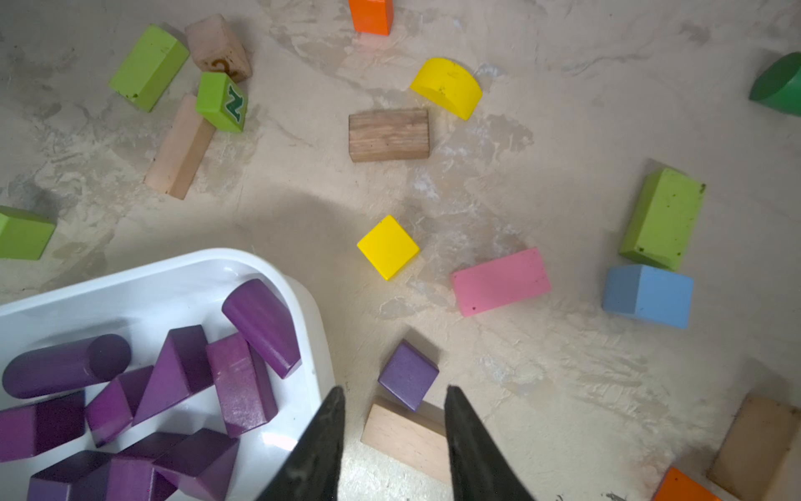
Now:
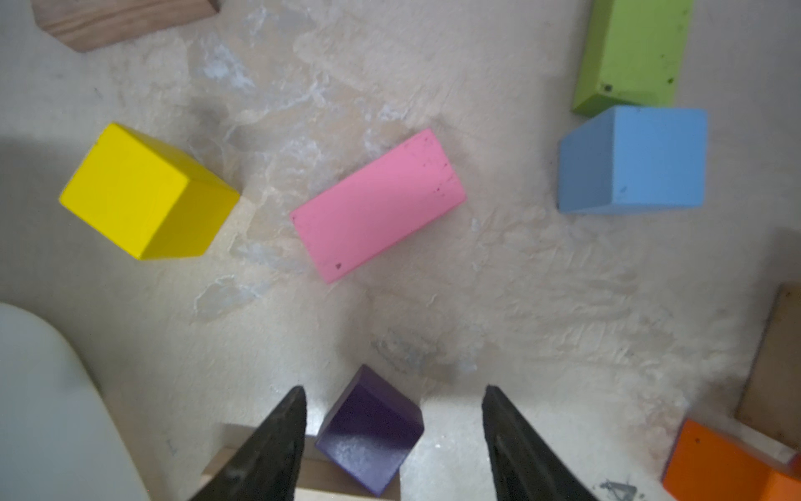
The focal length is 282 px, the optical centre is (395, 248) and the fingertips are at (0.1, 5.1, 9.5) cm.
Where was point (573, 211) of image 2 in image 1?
[611, 311]
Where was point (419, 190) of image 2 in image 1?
[526, 278]
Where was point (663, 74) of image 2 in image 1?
[675, 249]
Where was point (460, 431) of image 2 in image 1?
[519, 429]
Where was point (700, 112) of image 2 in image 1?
[690, 279]
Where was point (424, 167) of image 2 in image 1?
[530, 267]
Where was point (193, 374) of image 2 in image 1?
[370, 347]
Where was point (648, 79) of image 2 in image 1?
[666, 250]
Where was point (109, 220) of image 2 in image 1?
[378, 258]
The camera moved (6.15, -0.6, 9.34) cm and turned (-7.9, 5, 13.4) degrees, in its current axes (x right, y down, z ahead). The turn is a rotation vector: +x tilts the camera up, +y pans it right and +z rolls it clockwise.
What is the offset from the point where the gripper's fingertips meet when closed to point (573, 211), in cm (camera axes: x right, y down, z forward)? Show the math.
In image 1: (611, 311)
Lens distortion: small, but non-square pixels can throw off triangulation
Depth by eye ≈ 11.0 cm
Right of the camera = (x − centre x) × depth ÷ focal length = (573 − 395) × 11.0 ÷ 282 = 6.9 cm
Down from the camera = (y − centre y) × depth ÷ focal length = (211 − 248) × 11.0 ÷ 282 = -1.4 cm
From the fingertips = (right, down, depth) − fingertips = (6.9, -1.4, 11.0) − (0.1, 5.1, 9.5) = (6.8, -6.5, 1.5) cm
If I closed now, would that point be between the fingertips? no
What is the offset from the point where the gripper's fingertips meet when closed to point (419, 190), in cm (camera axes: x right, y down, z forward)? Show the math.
In image 1: (526, 278)
Lens distortion: small
With the camera's turn undone = (526, 278) rotated by (7.9, -5, -13.4) degrees = (496, 212)
Parallax in x = 496 − 419 = 77 px
Pixels from centre = 496 − 395 = 101 px
Depth = (focal length × move right − pixels from centre × move ahead) ÷ parallax = (282 × 6.15 − 101 × 9.34) ÷ 77 = (1734.3 − 943.34) ÷ 77 = 790.96 ÷ 77 = 10.3 cm
Right of the camera = (x − centre x) × depth ÷ focal length = (419 − 395) × 10.3 ÷ 282 = 0.9 cm
Down from the camera = (y − centre y) × depth ÷ focal length = (190 − 248) × 10.3 ÷ 282 = -2.1 cm
From the fingertips = (right, down, depth) − fingertips = (0.9, -2.1, 10.3) − (0.1, 5.1, 9.5) = (0.8, -7.2, 0.8) cm
If I closed now, would that point be between the fingertips? no
